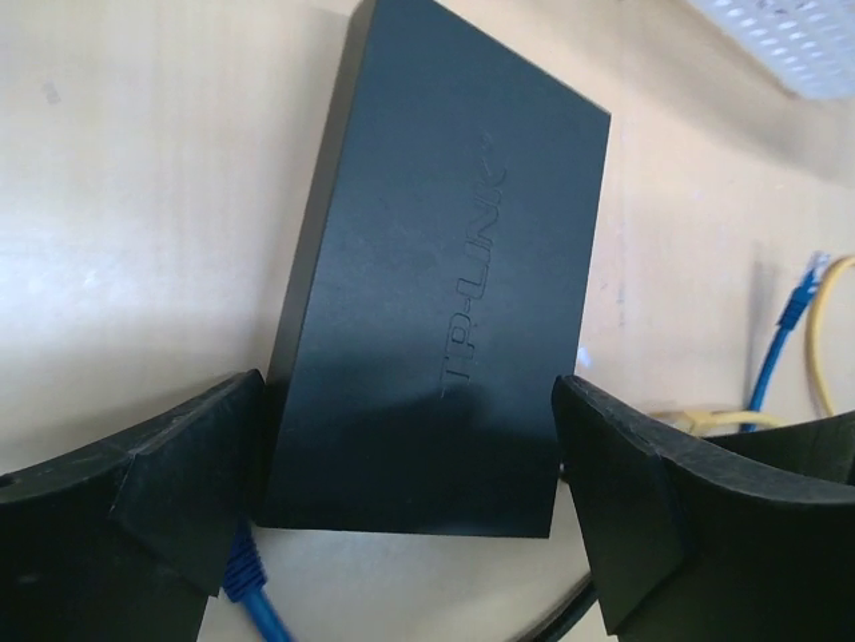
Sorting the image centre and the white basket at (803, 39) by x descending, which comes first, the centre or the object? The object
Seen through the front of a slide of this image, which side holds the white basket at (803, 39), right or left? Right
